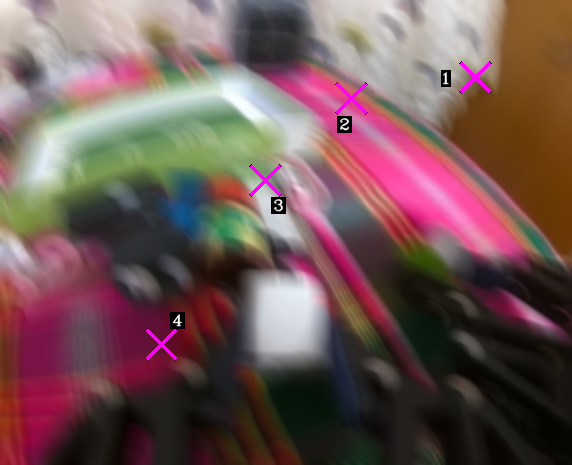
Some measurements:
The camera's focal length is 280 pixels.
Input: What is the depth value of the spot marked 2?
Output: 36.1 cm.
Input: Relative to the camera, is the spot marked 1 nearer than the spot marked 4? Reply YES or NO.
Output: NO
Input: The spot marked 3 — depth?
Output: It's roughly 18.5 cm from the lens.
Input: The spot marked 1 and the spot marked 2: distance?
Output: 73.4 cm
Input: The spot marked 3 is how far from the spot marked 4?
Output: Approximately 12.1 cm.
